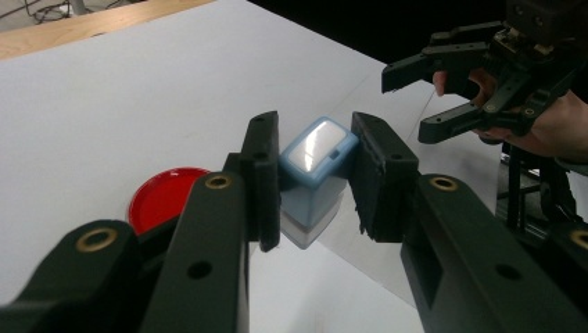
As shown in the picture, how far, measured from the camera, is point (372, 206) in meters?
0.090

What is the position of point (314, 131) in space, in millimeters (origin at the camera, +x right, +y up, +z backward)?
(7, 12, -102)

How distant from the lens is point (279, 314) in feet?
0.638

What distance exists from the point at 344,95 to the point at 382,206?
327 millimetres

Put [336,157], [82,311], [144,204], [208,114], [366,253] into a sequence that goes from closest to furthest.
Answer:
[82,311] < [336,157] < [144,204] < [366,253] < [208,114]

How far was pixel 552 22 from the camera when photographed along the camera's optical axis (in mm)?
193

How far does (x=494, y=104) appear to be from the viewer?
20.9 cm

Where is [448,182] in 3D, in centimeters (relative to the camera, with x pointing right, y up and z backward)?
(4.0, -0.4, -7.8)

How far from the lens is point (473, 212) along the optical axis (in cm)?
6.6

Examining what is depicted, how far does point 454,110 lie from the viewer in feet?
0.707

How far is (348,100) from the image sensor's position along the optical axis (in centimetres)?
38.7

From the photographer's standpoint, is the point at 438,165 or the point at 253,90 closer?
the point at 438,165

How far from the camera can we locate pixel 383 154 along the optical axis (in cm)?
8.5

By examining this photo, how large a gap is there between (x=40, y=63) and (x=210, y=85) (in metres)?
0.175

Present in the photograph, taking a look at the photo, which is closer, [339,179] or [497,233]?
[497,233]

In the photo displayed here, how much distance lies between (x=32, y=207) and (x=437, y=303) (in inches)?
10.24

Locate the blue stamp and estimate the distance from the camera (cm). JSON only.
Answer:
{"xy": [314, 178], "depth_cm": 9.4}

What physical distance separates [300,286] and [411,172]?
0.505 feet
